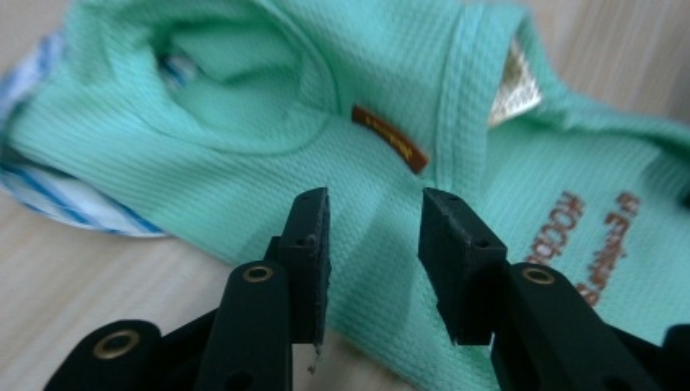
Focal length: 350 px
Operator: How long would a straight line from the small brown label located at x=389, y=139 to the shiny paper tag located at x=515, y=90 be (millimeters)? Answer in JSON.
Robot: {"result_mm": 42}
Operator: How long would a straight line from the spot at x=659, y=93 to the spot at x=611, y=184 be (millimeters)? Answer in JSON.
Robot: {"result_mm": 73}
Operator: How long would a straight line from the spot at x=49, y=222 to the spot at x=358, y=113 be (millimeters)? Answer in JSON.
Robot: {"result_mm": 114}
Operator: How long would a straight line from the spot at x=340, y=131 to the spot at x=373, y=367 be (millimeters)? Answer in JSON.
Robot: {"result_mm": 74}
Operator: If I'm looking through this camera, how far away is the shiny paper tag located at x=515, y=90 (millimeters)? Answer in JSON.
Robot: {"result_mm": 110}
